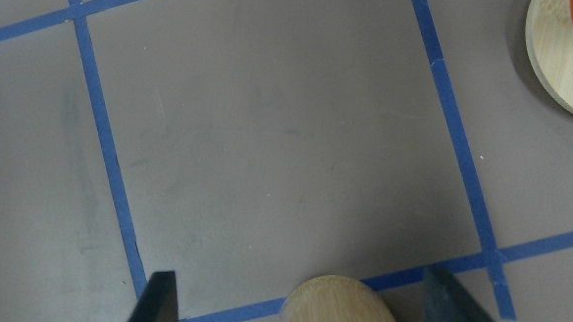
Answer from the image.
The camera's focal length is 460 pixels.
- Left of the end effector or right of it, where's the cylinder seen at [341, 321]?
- Right!
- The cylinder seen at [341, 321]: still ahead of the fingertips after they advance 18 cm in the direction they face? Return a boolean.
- false
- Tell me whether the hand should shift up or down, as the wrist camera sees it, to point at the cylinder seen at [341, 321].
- Down, toward the cylinder seen at [341, 321].
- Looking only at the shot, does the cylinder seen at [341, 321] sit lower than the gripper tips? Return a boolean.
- True.
